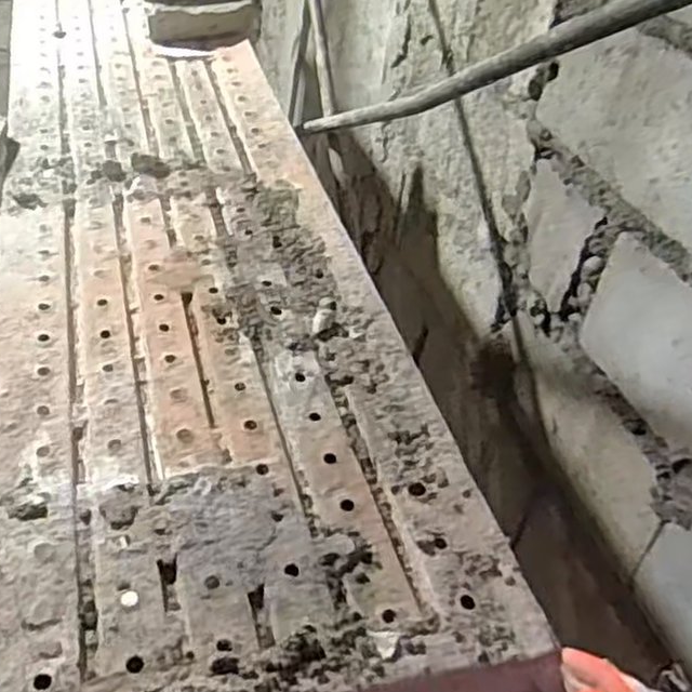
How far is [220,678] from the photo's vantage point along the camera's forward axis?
0.56 metres

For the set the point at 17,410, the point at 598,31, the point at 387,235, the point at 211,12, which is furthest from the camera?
the point at 387,235

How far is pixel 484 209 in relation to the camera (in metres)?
1.35

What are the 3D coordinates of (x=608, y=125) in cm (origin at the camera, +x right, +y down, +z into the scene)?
(33.3, -28.3, 104.3)

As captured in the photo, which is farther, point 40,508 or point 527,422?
point 527,422

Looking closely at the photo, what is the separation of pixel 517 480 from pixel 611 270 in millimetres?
433

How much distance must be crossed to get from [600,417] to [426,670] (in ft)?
2.12

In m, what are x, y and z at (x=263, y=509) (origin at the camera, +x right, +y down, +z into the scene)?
(-0.068, 0.129, 0.672)

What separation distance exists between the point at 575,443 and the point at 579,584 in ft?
0.68

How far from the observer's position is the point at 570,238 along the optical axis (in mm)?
1143

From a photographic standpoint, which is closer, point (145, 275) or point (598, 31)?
point (598, 31)

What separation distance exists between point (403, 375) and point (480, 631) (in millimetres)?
253

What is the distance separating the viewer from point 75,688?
21.43 inches

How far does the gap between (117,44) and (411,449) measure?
955 millimetres

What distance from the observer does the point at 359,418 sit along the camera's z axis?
0.76 m

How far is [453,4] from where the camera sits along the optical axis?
1.35 meters

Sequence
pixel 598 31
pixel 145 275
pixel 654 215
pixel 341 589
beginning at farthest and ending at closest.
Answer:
pixel 654 215, pixel 145 275, pixel 341 589, pixel 598 31

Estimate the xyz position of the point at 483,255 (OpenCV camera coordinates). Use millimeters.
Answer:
(227, -154, 1370)

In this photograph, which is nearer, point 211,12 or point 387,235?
point 211,12

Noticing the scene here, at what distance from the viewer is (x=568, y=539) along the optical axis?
126.9 centimetres

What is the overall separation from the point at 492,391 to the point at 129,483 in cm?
84.6

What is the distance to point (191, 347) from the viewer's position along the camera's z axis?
2.650 ft

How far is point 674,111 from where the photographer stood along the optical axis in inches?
37.10
